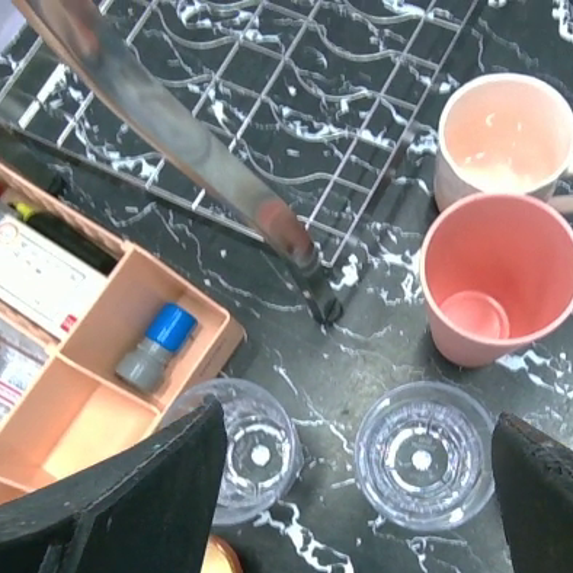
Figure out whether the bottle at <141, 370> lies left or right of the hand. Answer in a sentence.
With the gripper as reference, the bottle at <141, 370> sits to the left.
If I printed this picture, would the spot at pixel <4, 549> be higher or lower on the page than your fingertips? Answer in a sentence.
In the picture, the spot at pixel <4, 549> appears lower than the fingertips.
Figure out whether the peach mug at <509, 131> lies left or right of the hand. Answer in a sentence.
With the gripper as reference, the peach mug at <509, 131> sits to the right.
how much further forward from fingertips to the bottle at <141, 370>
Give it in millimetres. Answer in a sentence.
In the pointing direction, the distance still to close between the jaws and the bottle at <141, 370> is 167 millimetres.
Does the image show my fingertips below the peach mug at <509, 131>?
Yes.
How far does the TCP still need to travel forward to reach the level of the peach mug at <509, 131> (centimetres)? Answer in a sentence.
The fingertips would draw level with the peach mug at <509, 131> after a forward move of 29.9 centimetres.
